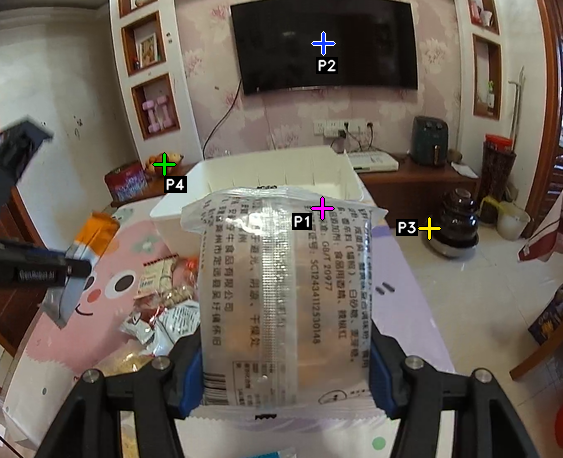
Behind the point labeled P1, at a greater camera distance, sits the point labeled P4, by 1.2 m.
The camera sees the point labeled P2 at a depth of 1.2 m.
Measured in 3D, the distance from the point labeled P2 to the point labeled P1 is 1.5 m.
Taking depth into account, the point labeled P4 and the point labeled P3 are 1.6 m apart.
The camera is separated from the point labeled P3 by 1.3 m.
